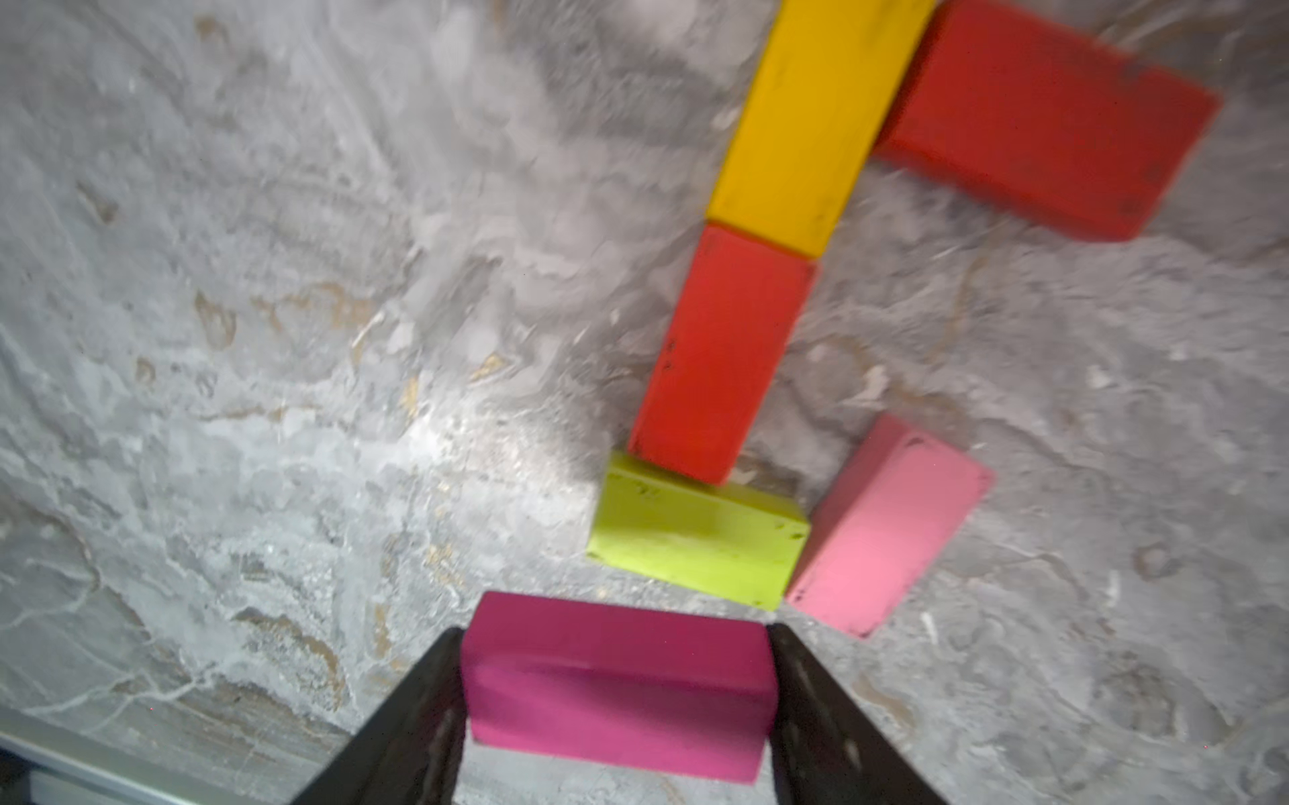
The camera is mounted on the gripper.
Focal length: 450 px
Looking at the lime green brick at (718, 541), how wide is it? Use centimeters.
3.2 centimeters

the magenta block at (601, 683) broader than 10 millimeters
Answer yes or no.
yes

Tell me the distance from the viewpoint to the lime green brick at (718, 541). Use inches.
5.3 inches

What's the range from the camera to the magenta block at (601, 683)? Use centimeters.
8.2 centimeters

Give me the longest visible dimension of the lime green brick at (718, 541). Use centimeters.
6.1 centimeters

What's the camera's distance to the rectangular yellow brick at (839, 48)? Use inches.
3.9 inches

